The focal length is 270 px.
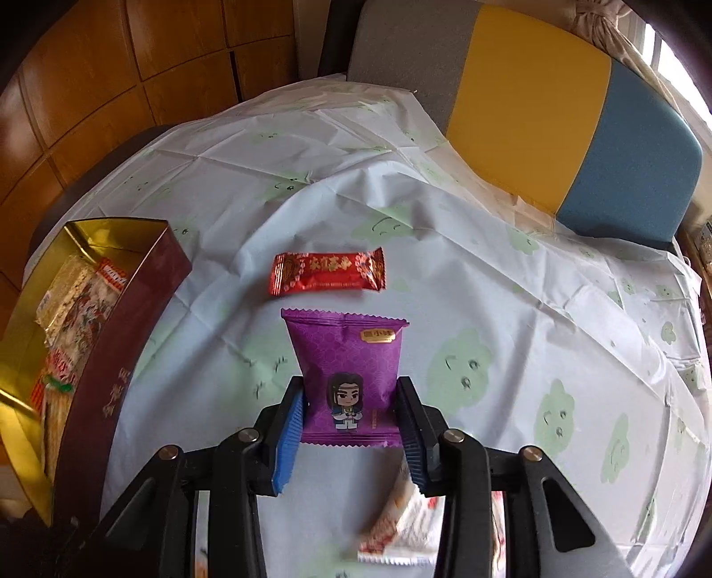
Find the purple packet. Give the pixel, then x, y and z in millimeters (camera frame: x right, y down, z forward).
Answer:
(347, 374), at (-1, 23, 96)

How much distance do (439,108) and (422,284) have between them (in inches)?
26.40

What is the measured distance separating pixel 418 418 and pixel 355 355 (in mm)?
32

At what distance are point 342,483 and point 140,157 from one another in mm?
660

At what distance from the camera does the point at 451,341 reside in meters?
0.18

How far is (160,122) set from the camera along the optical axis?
24.39 inches

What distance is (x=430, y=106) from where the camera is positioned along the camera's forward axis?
1.881 feet

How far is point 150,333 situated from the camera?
0.555ft

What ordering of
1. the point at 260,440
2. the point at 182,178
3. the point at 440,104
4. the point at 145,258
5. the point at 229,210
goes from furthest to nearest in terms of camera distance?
the point at 440,104 → the point at 182,178 → the point at 229,210 → the point at 145,258 → the point at 260,440

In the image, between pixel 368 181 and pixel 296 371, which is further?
pixel 368 181

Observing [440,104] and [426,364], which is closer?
[426,364]

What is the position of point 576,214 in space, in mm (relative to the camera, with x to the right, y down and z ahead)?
(602, -254, 506)

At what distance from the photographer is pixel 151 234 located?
0.19 m

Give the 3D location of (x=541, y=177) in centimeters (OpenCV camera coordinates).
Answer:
(49.8, -34.6, 51.9)

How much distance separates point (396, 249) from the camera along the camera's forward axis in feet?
0.70

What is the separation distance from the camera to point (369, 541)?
110 millimetres

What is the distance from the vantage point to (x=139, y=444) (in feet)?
0.44

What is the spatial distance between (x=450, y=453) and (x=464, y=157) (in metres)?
0.77
